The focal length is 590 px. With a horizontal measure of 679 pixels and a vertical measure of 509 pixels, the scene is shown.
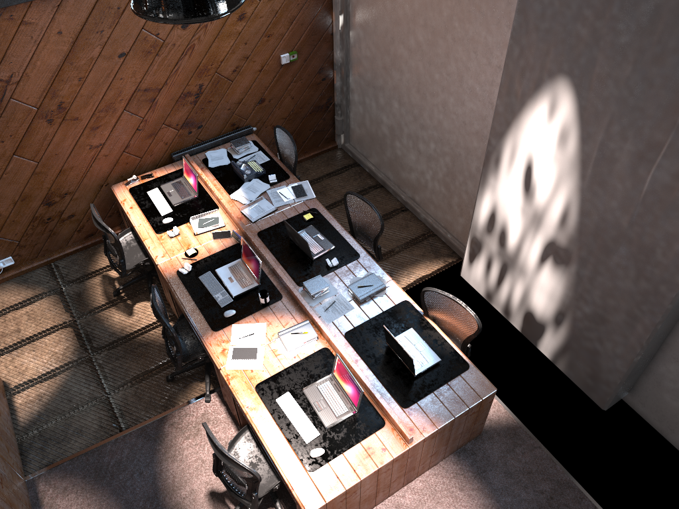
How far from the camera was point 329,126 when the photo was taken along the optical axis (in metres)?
7.72

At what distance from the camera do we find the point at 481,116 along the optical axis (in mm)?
5414

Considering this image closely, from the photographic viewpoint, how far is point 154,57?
584 cm

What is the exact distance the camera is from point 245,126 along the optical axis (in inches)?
274

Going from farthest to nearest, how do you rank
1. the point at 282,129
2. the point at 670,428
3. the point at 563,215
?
the point at 282,129 > the point at 670,428 > the point at 563,215

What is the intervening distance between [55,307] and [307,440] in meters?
3.40

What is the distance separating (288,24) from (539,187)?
3421 millimetres

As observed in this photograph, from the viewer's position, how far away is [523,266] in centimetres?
525

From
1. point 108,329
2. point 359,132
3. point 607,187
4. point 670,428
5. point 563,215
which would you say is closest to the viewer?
point 607,187

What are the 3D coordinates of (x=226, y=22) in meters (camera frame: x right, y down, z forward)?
(-1.16, -2.38, 6.03)

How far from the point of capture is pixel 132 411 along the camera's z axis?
5315 mm

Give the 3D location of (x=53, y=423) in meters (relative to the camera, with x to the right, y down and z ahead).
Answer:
(-2.55, 1.51, 5.25)

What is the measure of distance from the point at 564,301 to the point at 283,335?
239 centimetres

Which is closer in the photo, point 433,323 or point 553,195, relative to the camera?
point 553,195

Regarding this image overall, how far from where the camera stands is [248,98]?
22.1 ft

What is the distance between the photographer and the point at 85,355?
573 centimetres

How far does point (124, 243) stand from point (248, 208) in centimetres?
135

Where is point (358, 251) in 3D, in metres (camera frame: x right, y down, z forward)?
(0.18, -0.03, 5.62)

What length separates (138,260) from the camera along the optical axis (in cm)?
593

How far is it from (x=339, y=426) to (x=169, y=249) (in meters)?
2.47

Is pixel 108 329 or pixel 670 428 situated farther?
pixel 108 329

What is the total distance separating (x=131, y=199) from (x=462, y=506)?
4.35 meters

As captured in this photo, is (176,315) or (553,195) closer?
(553,195)
